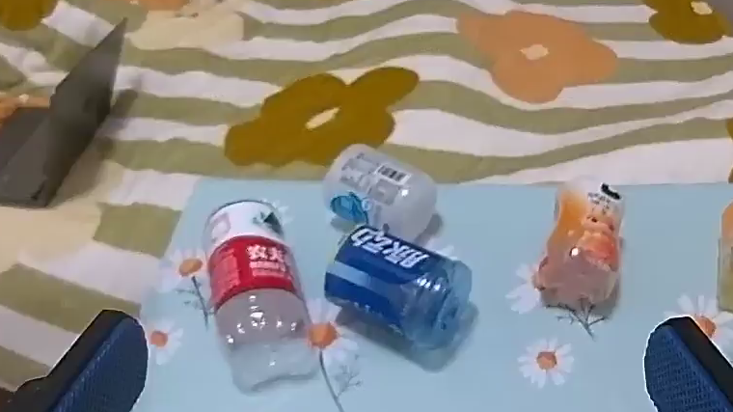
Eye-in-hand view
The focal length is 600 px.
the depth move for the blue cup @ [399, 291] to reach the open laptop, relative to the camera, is farther
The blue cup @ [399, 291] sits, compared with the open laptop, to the right in the photo.
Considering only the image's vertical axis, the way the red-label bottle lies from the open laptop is down.
